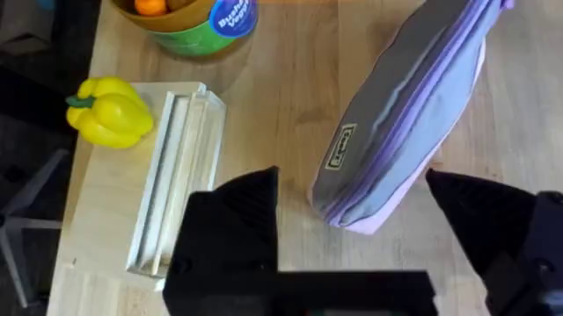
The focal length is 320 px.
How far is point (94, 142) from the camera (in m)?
0.267
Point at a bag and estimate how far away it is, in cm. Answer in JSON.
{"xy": [405, 104], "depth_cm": 20.5}
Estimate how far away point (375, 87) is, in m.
0.244
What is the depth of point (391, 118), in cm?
20.6
